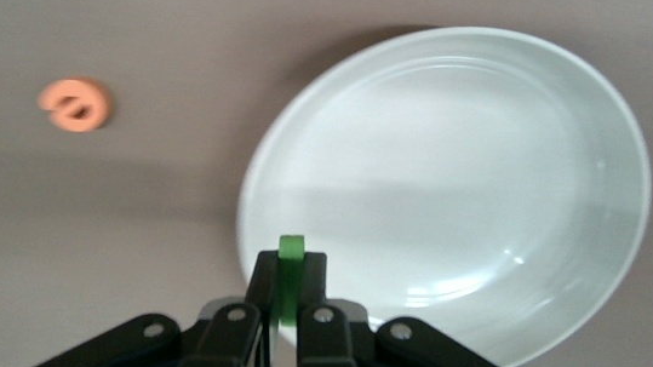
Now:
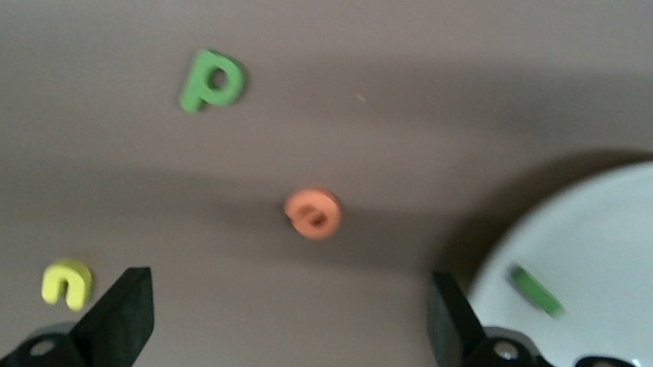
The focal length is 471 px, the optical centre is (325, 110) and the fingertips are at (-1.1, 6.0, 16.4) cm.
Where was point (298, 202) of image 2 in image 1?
[53, 94]
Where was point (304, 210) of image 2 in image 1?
[61, 102]
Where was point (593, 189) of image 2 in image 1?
[359, 58]
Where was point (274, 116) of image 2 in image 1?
out of view
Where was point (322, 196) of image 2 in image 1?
[84, 86]
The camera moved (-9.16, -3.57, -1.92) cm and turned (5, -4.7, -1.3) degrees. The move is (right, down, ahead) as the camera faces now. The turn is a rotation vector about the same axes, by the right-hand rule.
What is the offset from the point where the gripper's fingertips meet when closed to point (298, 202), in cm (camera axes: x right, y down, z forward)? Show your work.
In image 1: (53, 94)
Lens distortion: small
With the camera's turn undone = (53, 94) rotated by (-5, 4.7, 1.3) degrees = (102, 129)
Disparity in x = 102 − 298 = -196 px
Pixels from centre = 102 − 325 = -223 px
Depth = (focal length × move right − pixels from centre × move ahead) ÷ disparity = (471 × (-9.16) − (-223) × (-1.92)) ÷ (-196) = (-4314.36 − 428.16) ÷ (-196) = -4742.52 ÷ (-196) = 24.2 cm
Right of the camera = (x − centre x) × depth ÷ focal length = (298 − 325) × 24.2 ÷ 471 = -1.4 cm
Down from the camera = (y − centre y) × depth ÷ focal length = (202 − 110) × 24.2 ÷ 471 = 4.7 cm
From the fingertips = (right, down, depth) − fingertips = (-1.4, 4.7, 24.2) − (-1.1, 6.0, 16.4) = (-0.3, -1.3, 7.8) cm
Between the fingers? no
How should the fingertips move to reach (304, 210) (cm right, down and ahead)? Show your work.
In image 1: (61, 102)
Lens distortion: small
With the camera's turn undone = (61, 102) rotated by (-5, 4.7, 1.3) degrees = (109, 137)
Disparity in x = 109 − 304 = -195 px
Pixels from centre = 109 − 325 = -216 px
Depth = (focal length × move right − pixels from centre × move ahead) ÷ disparity = (471 × (-9.16) − (-216) × (-1.92)) ÷ (-195) = (-4314.36 − 414.72) ÷ (-195) = -4729.08 ÷ (-195) = 24.3 cm
Right of the camera = (x − centre x) × depth ÷ focal length = (304 − 325) × 24.3 ÷ 471 = -1.1 cm
Down from the camera = (y − centre y) × depth ÷ focal length = (210 − 110) × 24.3 ÷ 471 = 5.2 cm
From the fingertips = (right, down, depth) − fingertips = (-1.1, 5.2, 24.3) − (-1.1, 6.0, 16.4) = (0.0, -0.8, 7.9) cm
Between the fingers? no
